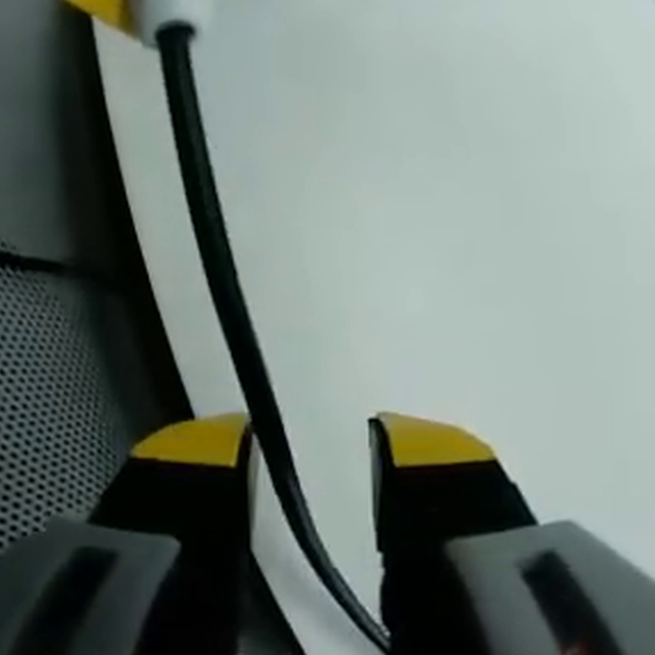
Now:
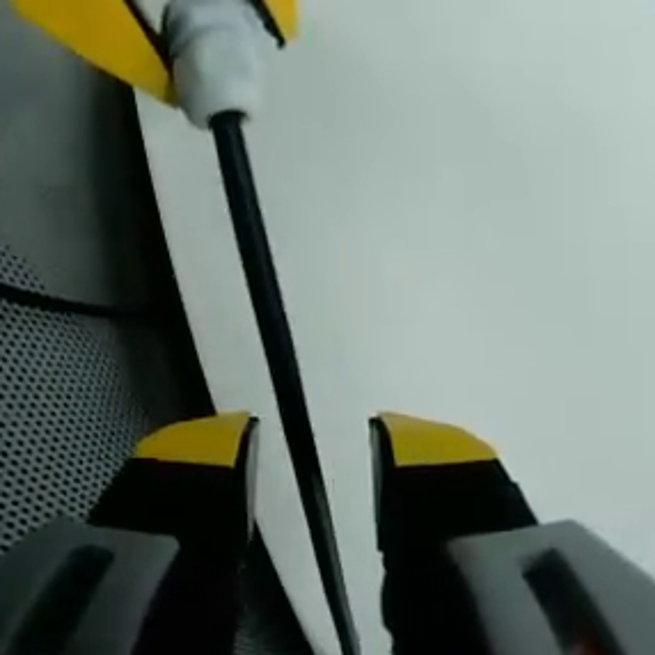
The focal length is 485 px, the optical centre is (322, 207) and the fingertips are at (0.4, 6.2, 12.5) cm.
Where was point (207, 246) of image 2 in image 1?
[169, 209]
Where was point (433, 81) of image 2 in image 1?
[401, 39]
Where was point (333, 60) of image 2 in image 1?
[300, 17]
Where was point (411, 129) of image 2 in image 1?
[377, 86]
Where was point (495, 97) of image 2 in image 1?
[463, 57]
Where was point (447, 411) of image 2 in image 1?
[431, 403]
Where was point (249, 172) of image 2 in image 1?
[194, 96]
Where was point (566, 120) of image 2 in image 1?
[534, 82]
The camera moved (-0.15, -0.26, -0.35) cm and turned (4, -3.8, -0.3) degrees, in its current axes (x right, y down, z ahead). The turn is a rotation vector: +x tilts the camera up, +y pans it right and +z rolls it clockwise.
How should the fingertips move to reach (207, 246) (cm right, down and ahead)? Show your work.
In image 1: (169, 209)
Lens distortion: small
Without the rotation = (169, 209) rotated by (-4, 3.8, 0.3) degrees = (203, 242)
Parallax in x = 203 - 207 = -4 px, too small to triangulate
Depth ≈ 20.8 cm
Right of the camera ≈ -5.1 cm
Down from the camera ≈ 1.7 cm
Offset = (right, down, depth) - fingertips = (-5.1, 1.7, 20.8) - (0.4, 6.2, 12.5) = (-5.5, -4.5, 8.3) cm
Between the fingers? no
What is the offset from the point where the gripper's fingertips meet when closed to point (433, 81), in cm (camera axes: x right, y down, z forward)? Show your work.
In image 1: (401, 39)
Lens distortion: small
Without the rotation = (401, 39) rotated by (-4, 3.8, 0.3) degrees = (433, 75)
Parallax in y = 75 - 81 = -6 px, too small to triangulate
Depth ≈ 26.5 cm
Right of the camera ≈ 6.4 cm
Down from the camera ≈ -7.2 cm
Offset = (right, down, depth) - fingertips = (6.4, -7.2, 26.5) - (0.4, 6.2, 12.5) = (6.0, -13.4, 14.0) cm
Between the fingers? no
